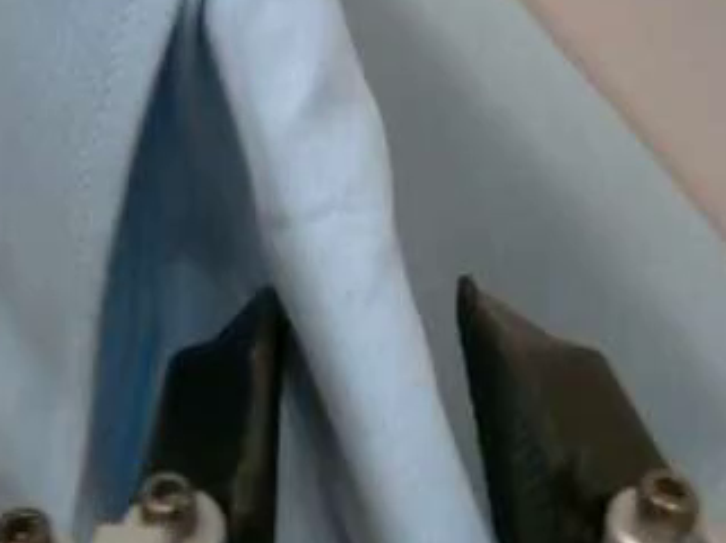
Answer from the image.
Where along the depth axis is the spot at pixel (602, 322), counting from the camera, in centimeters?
71.0 centimeters
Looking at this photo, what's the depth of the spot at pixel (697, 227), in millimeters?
721 millimeters
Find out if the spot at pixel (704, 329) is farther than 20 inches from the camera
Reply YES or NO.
YES
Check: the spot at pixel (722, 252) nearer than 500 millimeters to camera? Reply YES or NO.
NO
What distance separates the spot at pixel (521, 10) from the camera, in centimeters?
76.8 centimeters
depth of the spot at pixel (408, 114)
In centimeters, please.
79.3 centimeters
